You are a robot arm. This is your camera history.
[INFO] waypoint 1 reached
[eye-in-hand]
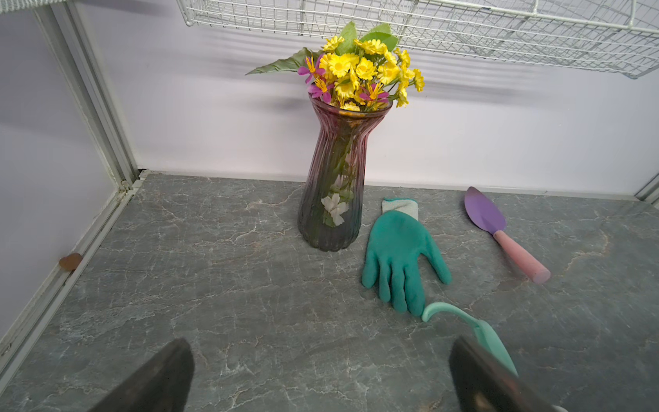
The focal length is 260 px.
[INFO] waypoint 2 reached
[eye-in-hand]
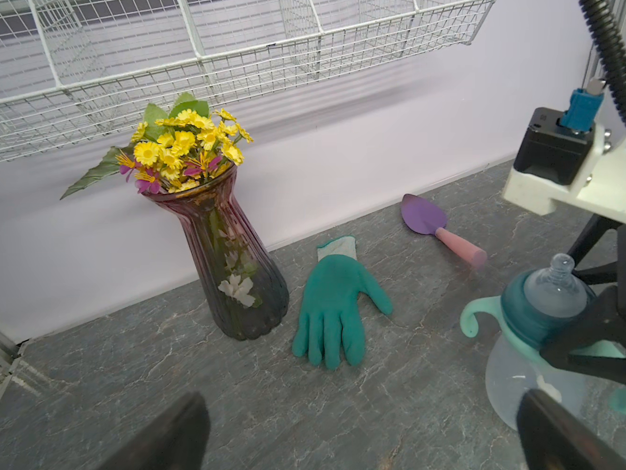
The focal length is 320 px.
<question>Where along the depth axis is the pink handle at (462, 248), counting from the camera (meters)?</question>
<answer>Roughly 0.441 meters from the viewpoint.</answer>
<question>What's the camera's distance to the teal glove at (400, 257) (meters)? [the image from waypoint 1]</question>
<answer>0.402 meters or so.</answer>
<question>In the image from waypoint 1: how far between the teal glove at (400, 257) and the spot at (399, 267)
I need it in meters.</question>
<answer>It comes to 0.018 meters.</answer>
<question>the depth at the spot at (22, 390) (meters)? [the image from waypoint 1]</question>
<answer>Approximately 0.238 meters.</answer>
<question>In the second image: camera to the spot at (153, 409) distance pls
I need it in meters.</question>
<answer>About 0.397 meters.</answer>
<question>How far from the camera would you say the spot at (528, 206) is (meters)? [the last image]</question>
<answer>Maybe 0.177 meters.</answer>
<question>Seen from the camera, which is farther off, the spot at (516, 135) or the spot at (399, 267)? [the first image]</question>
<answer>The more distant is the spot at (516, 135).</answer>
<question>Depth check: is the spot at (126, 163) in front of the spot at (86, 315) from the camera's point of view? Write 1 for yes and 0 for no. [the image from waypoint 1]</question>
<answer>0</answer>
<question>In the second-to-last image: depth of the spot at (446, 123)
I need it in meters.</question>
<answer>Around 0.524 meters.</answer>
